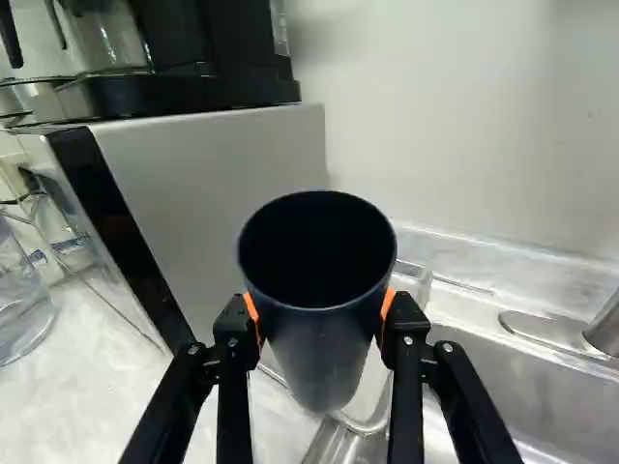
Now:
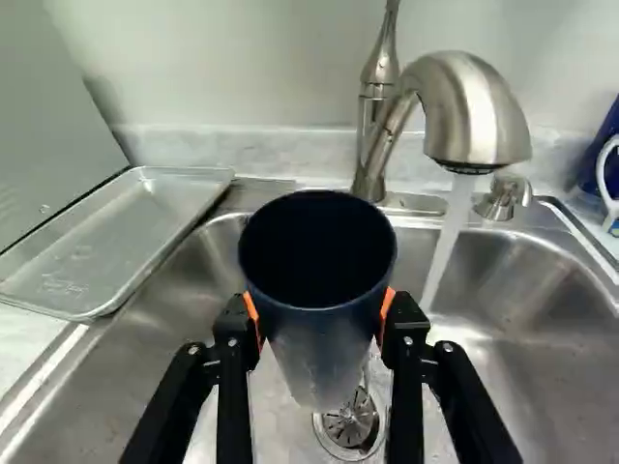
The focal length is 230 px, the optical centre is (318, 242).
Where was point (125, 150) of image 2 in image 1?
hidden
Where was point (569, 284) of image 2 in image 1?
out of view
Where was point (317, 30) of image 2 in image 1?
[578, 171]
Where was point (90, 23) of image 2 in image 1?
[341, 136]
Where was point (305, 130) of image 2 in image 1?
[525, 250]
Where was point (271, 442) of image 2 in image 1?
out of view
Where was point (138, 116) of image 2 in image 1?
hidden
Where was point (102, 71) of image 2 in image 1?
[333, 169]
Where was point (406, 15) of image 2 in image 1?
out of view
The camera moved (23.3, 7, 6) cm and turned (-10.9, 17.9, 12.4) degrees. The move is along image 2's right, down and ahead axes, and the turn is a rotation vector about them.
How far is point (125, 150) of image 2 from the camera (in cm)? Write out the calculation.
Same point in image 1: hidden, so can't triangulate
Estimated depth ≈ 48.4 cm
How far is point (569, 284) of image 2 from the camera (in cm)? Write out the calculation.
Same point in image 1: out of view, so can't triangulate
Estimated depth ≈ 27.6 cm
